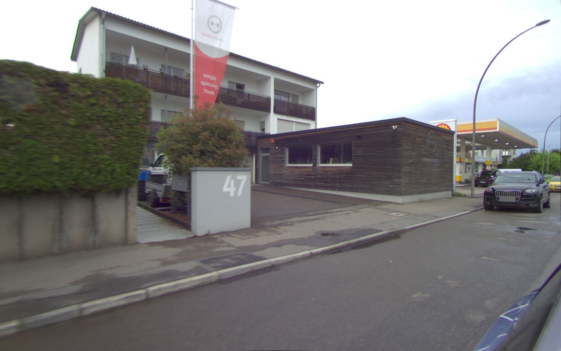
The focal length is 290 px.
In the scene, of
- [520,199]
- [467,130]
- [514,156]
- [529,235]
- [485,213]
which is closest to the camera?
[529,235]

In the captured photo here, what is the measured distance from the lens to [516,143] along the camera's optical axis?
38788 millimetres

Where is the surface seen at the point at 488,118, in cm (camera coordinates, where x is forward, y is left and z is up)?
(2463, -1796, 439)

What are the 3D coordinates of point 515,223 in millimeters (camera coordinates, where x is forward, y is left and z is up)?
(8936, -7353, -1526)

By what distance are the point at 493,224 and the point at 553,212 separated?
557cm

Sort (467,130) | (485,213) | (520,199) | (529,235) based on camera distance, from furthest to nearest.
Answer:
(467,130) > (520,199) > (485,213) > (529,235)

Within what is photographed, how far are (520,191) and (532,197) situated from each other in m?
0.43

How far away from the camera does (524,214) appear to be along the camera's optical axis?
10887mm

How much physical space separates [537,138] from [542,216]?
36478mm

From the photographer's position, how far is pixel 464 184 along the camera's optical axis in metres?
29.8

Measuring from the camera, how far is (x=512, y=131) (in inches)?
1056

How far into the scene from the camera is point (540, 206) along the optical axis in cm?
1168

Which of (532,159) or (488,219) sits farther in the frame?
(532,159)

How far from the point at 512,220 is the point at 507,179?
6.84 meters

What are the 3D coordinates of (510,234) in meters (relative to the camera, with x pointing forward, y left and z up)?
(7.35, -5.93, -1.51)

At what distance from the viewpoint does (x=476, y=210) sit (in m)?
11.9

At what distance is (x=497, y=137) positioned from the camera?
31347 millimetres

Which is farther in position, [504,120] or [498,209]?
[504,120]

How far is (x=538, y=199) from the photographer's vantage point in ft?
37.9

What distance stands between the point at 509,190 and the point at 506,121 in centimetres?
1809

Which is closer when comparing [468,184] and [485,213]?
[485,213]

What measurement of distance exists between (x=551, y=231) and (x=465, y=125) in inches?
873

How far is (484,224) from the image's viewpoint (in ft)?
27.9
